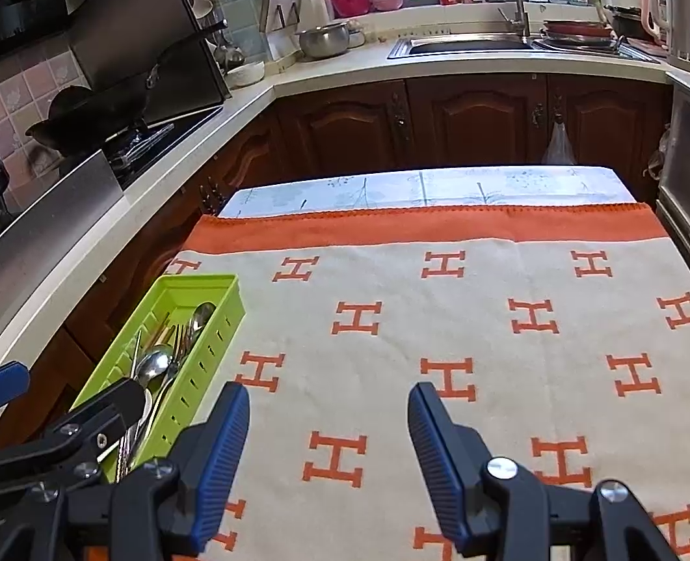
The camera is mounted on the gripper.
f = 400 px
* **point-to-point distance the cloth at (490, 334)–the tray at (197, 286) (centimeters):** 31.6
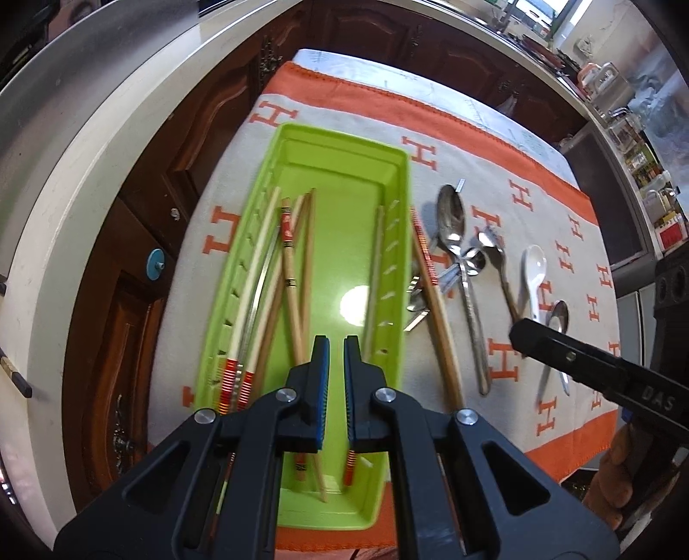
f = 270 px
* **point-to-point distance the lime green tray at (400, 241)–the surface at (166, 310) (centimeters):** 18.3
